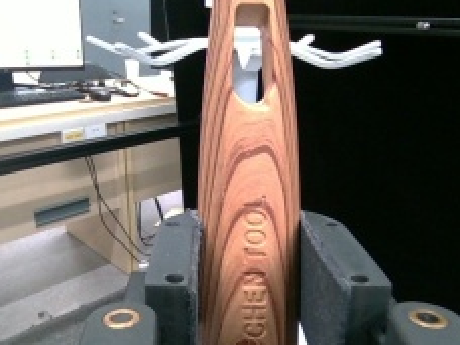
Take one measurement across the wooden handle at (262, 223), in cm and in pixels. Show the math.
Actual span ~ 2.1 cm
Opposite edges: (204, 223), (297, 223)
Apparent span = 297 - 204 = 93 px
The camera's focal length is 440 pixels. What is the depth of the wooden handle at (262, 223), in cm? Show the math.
Distance = focal length * actual span / apparent span = 440 * 2.1 / 93 = 9.9 cm
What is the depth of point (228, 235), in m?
0.098
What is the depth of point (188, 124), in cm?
137.9
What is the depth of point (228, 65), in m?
0.102
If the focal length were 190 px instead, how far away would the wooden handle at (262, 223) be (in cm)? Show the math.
Distance = focal length * actual span / apparent span = 190 * 2.1 / 93 = 4.3 cm
